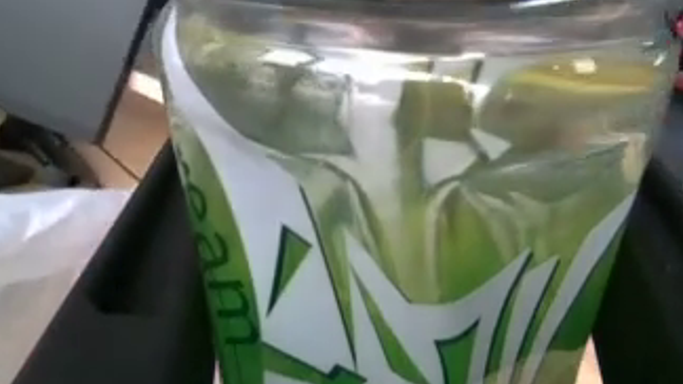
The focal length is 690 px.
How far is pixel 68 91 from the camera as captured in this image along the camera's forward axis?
2.256 ft

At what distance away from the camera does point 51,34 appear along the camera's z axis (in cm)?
70.0

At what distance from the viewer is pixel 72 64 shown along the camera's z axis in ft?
2.264

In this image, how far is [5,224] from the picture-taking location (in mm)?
378

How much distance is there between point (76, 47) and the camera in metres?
0.692

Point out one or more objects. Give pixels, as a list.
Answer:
- bottle (414, 176)
